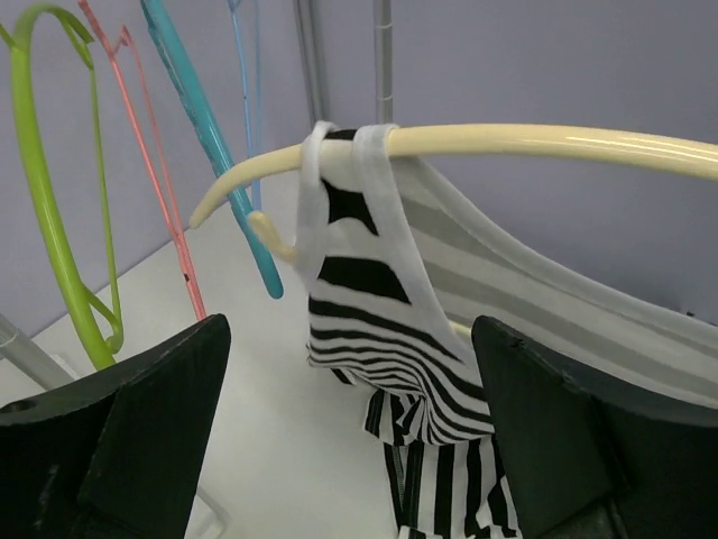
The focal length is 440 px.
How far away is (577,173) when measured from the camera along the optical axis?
0.630 meters

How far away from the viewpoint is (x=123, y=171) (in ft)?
2.167

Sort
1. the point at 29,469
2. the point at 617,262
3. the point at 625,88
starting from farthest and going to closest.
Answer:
the point at 617,262 → the point at 625,88 → the point at 29,469

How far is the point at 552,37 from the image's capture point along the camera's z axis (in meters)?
0.537

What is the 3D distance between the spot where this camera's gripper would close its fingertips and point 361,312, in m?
0.072

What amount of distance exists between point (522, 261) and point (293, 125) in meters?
0.805

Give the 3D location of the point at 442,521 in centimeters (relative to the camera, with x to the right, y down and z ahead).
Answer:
(9.3, 28.1, 49.2)

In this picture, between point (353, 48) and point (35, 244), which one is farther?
point (353, 48)

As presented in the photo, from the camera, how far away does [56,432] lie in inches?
2.49

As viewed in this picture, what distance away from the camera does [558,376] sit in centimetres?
9.4

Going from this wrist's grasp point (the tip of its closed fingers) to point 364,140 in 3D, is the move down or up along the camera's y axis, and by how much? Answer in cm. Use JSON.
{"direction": "up", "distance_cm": 6.2}

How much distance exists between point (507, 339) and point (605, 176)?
58.9cm

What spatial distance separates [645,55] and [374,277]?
1.623 ft

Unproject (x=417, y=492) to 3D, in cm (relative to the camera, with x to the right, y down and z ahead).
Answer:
(6.7, 25.8, 51.2)

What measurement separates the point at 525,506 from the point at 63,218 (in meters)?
0.713

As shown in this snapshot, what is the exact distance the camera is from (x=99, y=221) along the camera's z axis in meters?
0.669

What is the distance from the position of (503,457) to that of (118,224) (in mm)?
729

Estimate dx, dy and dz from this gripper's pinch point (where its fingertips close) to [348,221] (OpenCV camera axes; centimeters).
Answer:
(-0.3, -4.0, 2.6)

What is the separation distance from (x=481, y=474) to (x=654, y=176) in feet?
1.433

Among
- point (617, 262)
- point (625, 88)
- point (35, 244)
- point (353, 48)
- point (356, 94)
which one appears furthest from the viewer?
point (356, 94)

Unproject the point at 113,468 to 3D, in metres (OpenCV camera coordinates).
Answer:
(-0.045, 0.035, 0.078)

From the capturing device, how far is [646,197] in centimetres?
58.3

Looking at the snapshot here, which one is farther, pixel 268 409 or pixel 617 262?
pixel 617 262

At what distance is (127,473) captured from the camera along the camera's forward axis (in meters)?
0.083

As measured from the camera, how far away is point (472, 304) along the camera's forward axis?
0.201 m

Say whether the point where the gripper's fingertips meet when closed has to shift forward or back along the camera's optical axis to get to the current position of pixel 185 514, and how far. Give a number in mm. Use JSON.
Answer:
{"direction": "back", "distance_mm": 37}

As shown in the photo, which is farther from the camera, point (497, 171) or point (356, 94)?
point (356, 94)
